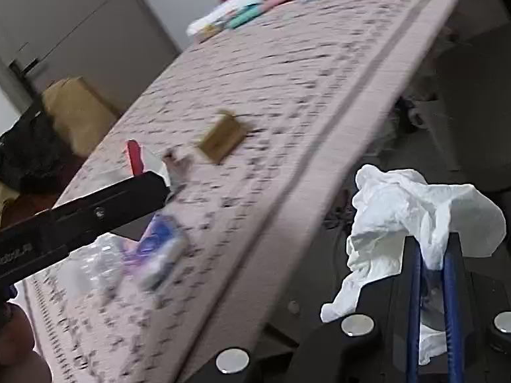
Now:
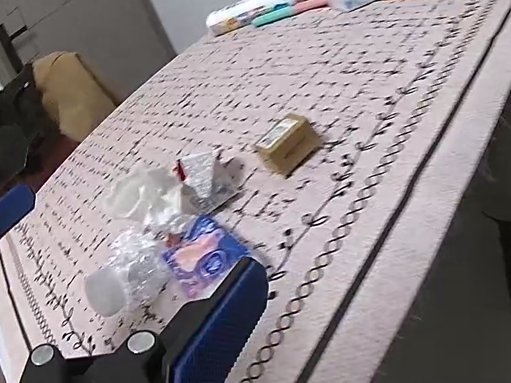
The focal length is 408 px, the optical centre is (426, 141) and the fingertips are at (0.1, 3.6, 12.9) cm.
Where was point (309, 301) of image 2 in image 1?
[211, 273]
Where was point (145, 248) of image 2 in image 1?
[106, 240]
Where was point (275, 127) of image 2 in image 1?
[208, 122]
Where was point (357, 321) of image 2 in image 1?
[241, 291]
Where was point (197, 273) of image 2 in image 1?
[134, 255]
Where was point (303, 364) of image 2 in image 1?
[200, 328]
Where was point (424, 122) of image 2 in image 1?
[332, 101]
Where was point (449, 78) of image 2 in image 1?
[366, 55]
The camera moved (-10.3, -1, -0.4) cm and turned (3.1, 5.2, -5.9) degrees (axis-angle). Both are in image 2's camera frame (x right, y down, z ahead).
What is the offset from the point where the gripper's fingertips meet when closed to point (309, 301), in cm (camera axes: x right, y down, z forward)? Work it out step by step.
In image 1: (211, 273)
Lens distortion: too large to triangulate
Depth ≈ 21.8 cm
Right of the camera ≈ -6.8 cm
Down from the camera ≈ 9.3 cm
From the fingertips = (right, down, depth) − fingertips = (-6.8, 9.3, 21.8) − (0.1, 3.6, 12.9) = (-6.9, 5.7, 8.9) cm
Between the fingers? no
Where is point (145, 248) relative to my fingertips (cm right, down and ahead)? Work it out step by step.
In image 1: (106, 240)
Lens distortion: too large to triangulate
Depth ≈ 24.3 cm
Right of the camera ≈ -21.0 cm
Down from the camera ≈ 8.0 cm
From the fingertips = (right, down, depth) − fingertips = (-21.0, 8.0, 24.3) − (0.1, 3.6, 12.9) = (-21.1, 4.4, 11.4) cm
Between the fingers? no
